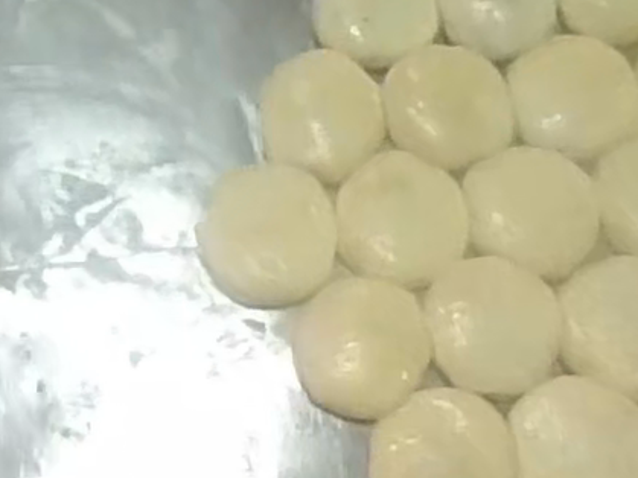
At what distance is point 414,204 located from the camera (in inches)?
18.35

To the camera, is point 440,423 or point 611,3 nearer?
point 440,423

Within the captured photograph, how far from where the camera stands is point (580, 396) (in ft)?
1.468

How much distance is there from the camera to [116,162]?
1.558 ft

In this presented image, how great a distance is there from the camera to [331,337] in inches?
17.86

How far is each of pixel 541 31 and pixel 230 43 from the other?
14.4cm

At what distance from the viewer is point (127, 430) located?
442 millimetres

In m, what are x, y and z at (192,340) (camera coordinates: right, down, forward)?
(-0.055, 0.044, 0.455)

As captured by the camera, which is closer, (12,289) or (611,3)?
(12,289)

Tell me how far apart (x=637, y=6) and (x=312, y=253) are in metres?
0.195

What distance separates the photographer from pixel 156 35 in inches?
19.49

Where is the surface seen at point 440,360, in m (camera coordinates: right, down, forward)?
(0.051, 0.051, 0.450)

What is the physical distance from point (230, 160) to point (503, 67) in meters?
0.132

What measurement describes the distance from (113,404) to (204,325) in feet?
0.172

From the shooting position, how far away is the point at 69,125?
477 millimetres

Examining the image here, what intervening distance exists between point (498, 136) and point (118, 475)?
22.6 centimetres

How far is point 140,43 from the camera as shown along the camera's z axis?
0.493 metres

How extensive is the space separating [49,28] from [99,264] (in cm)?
11.9

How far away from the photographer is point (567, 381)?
45.0 cm

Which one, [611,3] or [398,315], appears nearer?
[398,315]

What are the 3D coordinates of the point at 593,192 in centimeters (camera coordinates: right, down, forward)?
(12.0, -2.1, 47.7)
